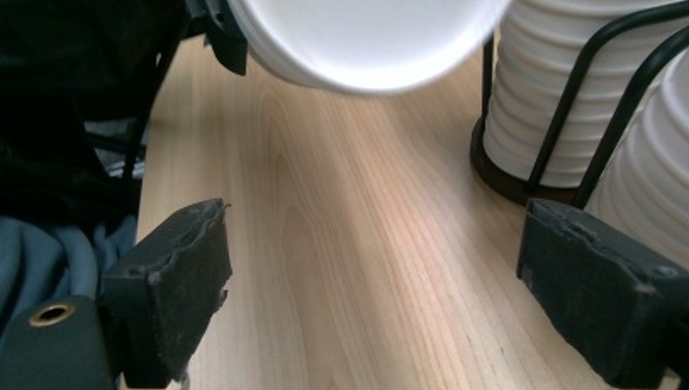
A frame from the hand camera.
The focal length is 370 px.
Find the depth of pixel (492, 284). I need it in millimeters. 220
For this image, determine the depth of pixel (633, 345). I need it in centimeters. 6.2
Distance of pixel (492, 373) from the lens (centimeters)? 19.2
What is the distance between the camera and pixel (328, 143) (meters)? 0.315
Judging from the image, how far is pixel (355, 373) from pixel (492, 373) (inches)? 2.9
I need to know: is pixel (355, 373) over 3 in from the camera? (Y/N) Y.
